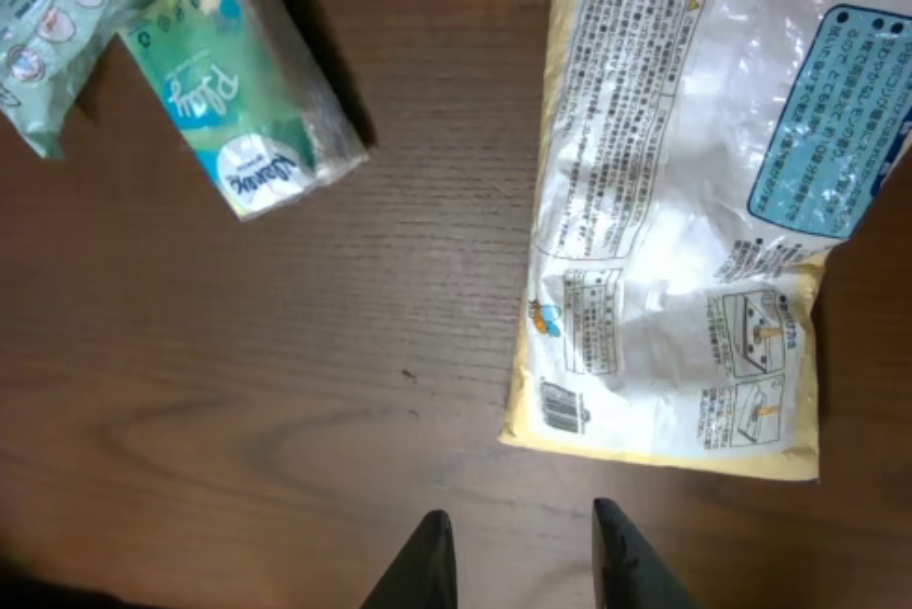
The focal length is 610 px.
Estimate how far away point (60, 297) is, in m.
0.294
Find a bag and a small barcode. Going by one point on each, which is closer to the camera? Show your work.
Bag: at (697, 243), depth ≈ 19.1 cm
Small barcode: at (563, 405), depth ≈ 23.3 cm
Depths: 19.1 < 23.3
Answer: bag
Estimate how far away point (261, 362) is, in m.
0.296
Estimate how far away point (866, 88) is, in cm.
15.8
